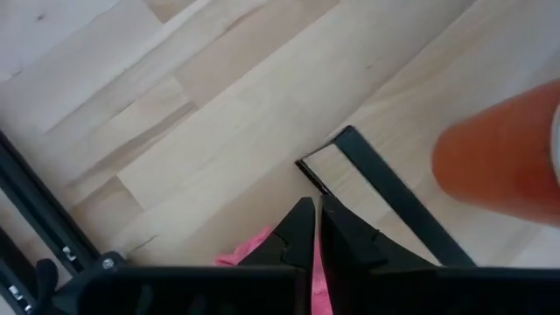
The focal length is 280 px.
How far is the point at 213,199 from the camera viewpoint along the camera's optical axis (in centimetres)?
28.9

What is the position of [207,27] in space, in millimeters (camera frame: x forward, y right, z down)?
(297, -79, -140)

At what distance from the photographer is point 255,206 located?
0.953ft

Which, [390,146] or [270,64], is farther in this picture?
[270,64]

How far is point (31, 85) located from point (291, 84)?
0.263 meters

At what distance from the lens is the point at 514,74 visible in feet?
0.887

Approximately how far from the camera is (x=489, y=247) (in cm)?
27.1

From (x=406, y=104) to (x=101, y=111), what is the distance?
11.83 inches

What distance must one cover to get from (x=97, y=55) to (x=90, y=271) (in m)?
0.212

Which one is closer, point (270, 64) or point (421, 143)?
point (421, 143)

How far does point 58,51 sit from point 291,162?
0.868 feet

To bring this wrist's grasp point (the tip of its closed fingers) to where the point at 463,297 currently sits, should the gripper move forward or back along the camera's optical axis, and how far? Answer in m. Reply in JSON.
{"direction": "back", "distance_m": 0.075}

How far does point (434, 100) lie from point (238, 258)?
0.233 meters

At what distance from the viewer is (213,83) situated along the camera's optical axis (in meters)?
0.295

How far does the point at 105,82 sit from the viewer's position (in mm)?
288

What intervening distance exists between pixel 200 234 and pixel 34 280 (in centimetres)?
15.2

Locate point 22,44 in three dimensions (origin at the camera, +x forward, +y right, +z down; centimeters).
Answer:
(28.4, -26.3, -11.8)

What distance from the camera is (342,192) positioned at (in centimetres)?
25.5

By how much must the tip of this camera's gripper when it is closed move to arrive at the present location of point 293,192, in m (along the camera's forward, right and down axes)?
(0.184, 0.001, 0.013)

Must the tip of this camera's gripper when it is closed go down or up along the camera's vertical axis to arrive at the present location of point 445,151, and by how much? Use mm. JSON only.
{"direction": "up", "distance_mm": 27}

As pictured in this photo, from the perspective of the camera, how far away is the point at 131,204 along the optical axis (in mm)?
283

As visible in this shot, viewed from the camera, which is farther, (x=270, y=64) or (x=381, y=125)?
(x=270, y=64)

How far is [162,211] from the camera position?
28.5 centimetres

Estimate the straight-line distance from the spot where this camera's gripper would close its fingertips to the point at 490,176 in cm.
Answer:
15.6

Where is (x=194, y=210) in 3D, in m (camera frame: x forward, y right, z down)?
(0.287, -0.089, 0.051)
